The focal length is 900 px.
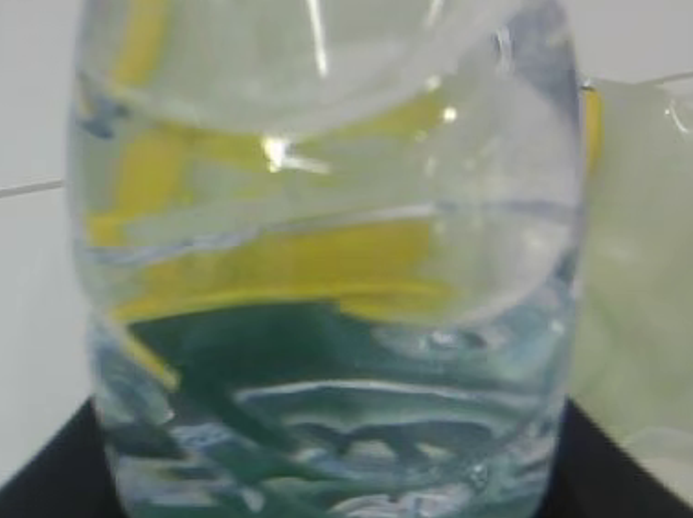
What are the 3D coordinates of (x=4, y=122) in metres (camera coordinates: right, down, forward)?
(-0.175, -0.070, 0.454)

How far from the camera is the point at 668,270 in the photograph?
1.157 feet

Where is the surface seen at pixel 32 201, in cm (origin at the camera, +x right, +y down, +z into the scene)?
(-14.2, -2.6, 40.3)

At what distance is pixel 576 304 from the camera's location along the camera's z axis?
346mm

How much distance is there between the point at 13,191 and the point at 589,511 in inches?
14.81

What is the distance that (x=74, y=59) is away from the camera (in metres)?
0.501

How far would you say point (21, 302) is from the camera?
0.355 metres

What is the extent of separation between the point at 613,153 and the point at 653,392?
0.335 ft

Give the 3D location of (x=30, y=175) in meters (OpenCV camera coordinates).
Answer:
(-0.149, -0.039, 0.420)

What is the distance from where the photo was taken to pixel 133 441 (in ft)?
0.326

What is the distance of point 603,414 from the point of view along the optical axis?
0.312m

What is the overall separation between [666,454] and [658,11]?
332 mm

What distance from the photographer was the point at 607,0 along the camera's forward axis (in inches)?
21.88

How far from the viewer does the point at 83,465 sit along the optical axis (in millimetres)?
91

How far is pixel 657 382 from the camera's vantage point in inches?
12.67
